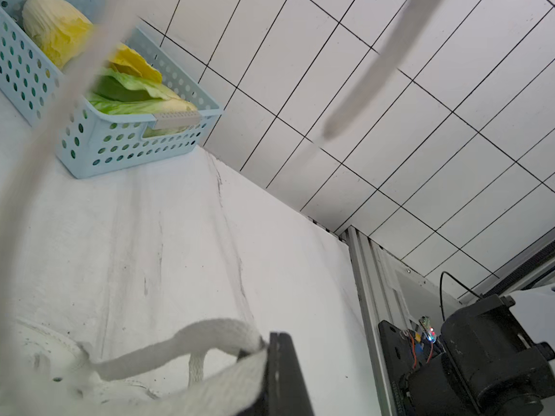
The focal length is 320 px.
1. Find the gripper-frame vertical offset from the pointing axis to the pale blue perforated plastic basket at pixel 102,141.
down: 2.6 cm
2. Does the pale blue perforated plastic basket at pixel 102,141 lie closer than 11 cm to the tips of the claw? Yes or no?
no
